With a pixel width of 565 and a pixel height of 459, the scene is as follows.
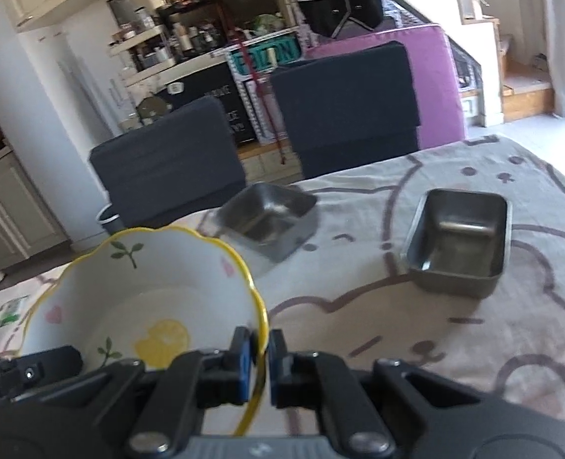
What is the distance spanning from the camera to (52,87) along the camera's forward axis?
69.56 inches

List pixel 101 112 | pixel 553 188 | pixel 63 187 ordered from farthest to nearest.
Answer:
pixel 101 112
pixel 63 187
pixel 553 188

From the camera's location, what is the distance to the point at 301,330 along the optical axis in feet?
1.212

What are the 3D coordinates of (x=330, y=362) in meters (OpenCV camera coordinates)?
(0.013, 0.034, 0.090)

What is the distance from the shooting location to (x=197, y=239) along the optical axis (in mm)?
175

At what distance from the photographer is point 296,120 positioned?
0.990 m

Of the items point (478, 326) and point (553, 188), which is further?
point (553, 188)

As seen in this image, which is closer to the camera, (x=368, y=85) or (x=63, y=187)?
(x=368, y=85)

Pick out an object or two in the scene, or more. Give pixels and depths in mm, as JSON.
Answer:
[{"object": "teal sign", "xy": [266, 55], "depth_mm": 1795}]

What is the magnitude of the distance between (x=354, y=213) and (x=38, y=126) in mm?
2110

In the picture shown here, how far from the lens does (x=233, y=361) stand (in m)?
0.097

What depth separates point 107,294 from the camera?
191 millimetres

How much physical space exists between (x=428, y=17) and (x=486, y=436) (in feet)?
7.154

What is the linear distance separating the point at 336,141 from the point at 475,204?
26.57 inches

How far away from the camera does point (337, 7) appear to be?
1599 mm

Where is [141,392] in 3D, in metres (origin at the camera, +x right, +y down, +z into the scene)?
(-0.033, 0.038, 0.076)

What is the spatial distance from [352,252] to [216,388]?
1.201ft

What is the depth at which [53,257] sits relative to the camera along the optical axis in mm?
2310
